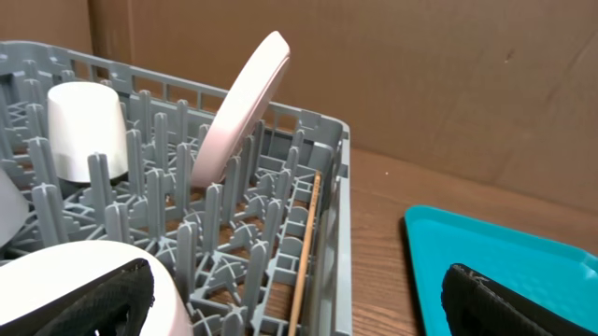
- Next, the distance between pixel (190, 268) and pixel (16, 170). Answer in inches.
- They're about 9.8 inches apart.
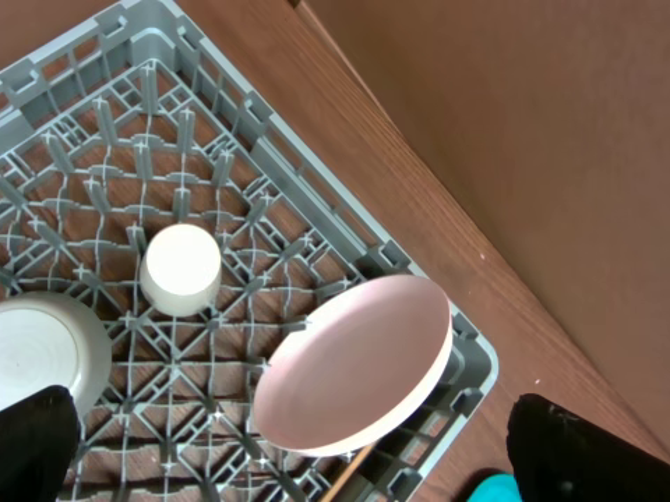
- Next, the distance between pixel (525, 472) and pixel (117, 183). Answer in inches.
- They're about 17.5 inches apart.
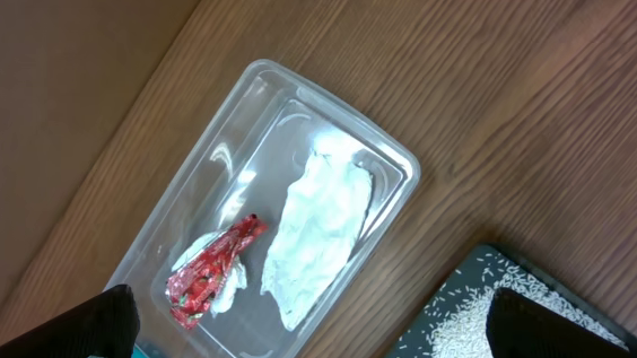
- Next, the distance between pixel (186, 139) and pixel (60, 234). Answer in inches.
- They're about 9.5 inches apart.
